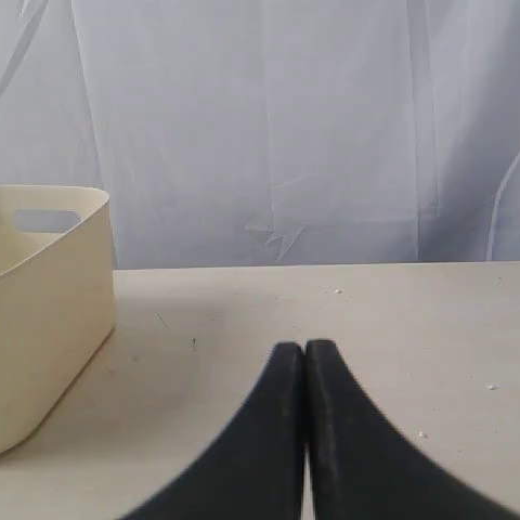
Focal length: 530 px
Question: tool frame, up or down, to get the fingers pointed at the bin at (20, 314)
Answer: It's down.

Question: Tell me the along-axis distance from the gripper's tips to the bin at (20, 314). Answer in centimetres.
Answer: Still 23.2 centimetres.

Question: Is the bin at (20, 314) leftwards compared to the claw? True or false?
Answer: True.

